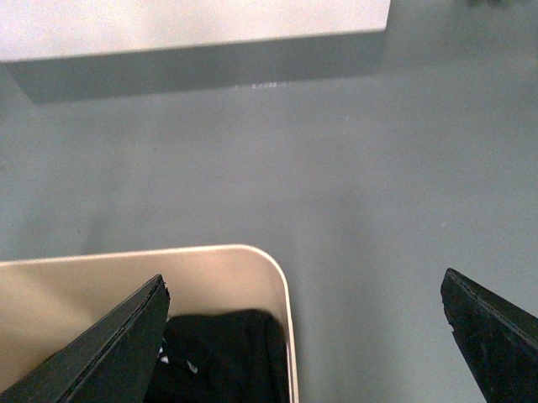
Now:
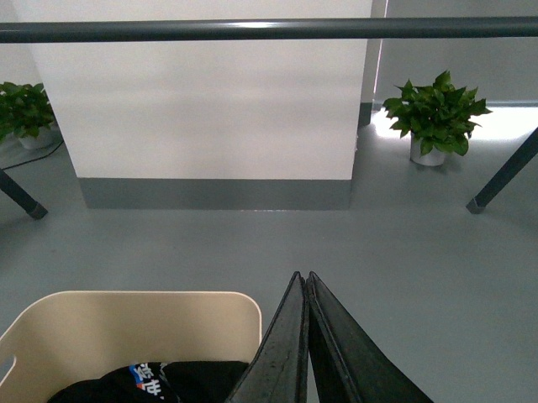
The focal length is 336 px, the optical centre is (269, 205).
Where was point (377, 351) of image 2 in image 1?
on the gripper
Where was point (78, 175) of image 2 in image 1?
[3, 60]
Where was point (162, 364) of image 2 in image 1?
hidden
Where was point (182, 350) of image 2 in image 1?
[182, 305]
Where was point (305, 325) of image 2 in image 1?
on the gripper
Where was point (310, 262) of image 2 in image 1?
[333, 154]
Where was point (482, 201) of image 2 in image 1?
out of view
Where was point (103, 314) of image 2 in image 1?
[55, 284]
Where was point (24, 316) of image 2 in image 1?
out of view
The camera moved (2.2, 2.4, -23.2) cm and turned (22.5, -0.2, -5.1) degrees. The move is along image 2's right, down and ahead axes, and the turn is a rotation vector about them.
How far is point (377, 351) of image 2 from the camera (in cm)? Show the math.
In image 1: it moves with the camera, so can't triangulate
Estimated depth ≈ 6.9 cm
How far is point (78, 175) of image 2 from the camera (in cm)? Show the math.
In image 1: (3, 60)
Lens distortion: small
Without the rotation = (3, 60) rotated by (-22.5, 0.2, 5.1) degrees = (36, 180)
Shift in x = 36 - 78 = -42 px
Pixels from centre = 36 - 269 = -233 px
Depth = (focal length * move right - pixels from centre * move ahead) / shift = (336 * 2.2 - (-233) * (-23.2)) / (-42) = (739.2 - 5405.6) / (-42) = -4666.4 / (-42) = 111.1 cm
